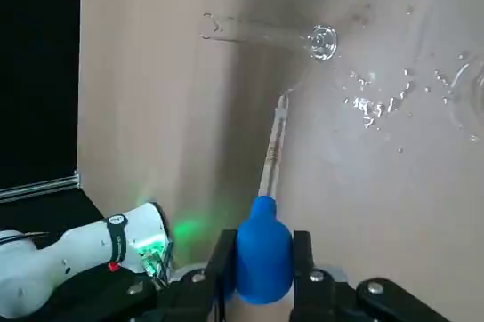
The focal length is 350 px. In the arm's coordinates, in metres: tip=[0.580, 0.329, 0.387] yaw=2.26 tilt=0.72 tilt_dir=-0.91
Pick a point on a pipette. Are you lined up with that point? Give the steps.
Pipette: pixel (263, 253)
Where the gripper would land, going straight down: (475, 144)
Offset right in the picture ≈ 0.015 m, after correcting for the viewing angle (in raw pixels, the point is left of the landing spot)
Offset up in the picture ≈ 0.009 m, after correcting for the viewing angle (in raw pixels, the point is below the landing spot)
Picture right, in the arm's axes = (cos(yaw), sin(yaw)) = (cos(2.26), sin(2.26)) = (-0.636, 0.772)
Picture up, in the arm's axes = (-sin(yaw), cos(yaw)) = (-0.772, -0.636)
Move = offset right × picture right + offset up × picture up = 0.015 × (-0.636, 0.772) + 0.009 × (-0.772, -0.636) = (-0.016, 0.006) m
Target = tip + move = (0.580, 0.329) + (-0.016, 0.006) = (0.564, 0.335) m
Length of the move = √((-0.016)² + 0.006²) = 0.017 m
Lined up (within 0.02 m)? 0.017 < 0.02, so yes
